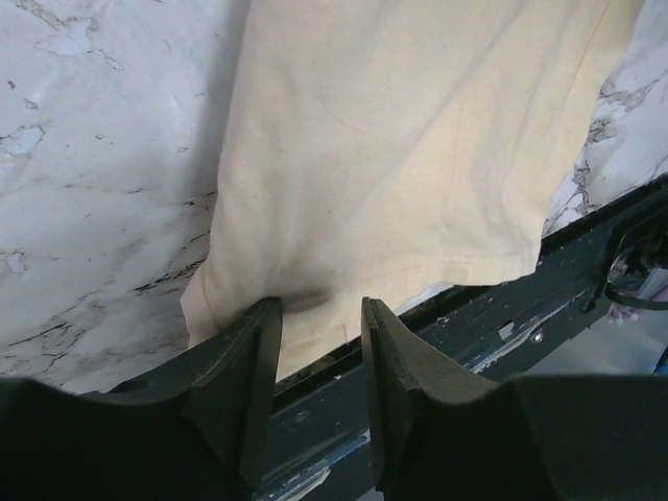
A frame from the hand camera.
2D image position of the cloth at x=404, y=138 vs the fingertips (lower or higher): higher
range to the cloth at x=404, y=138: 153 millimetres
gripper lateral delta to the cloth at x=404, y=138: right: 32 millimetres
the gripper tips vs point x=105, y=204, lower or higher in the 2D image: lower
